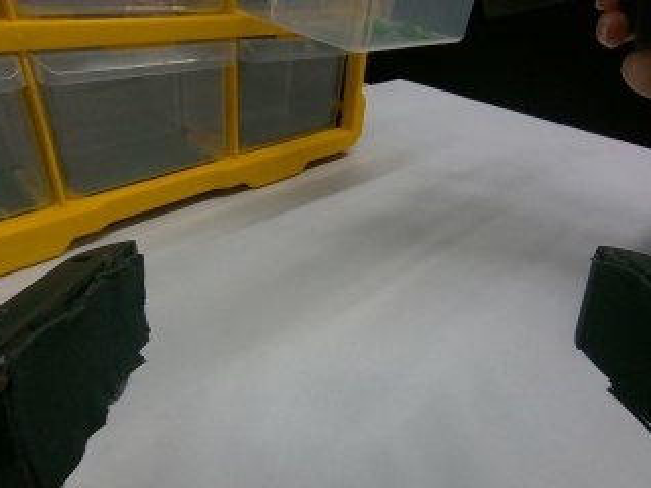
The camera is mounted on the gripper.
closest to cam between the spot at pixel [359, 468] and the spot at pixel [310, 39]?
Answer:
the spot at pixel [359, 468]
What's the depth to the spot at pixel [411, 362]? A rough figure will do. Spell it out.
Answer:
two hundred nine millimetres
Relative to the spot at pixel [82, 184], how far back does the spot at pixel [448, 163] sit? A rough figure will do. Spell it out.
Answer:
one hundred sixty-five millimetres
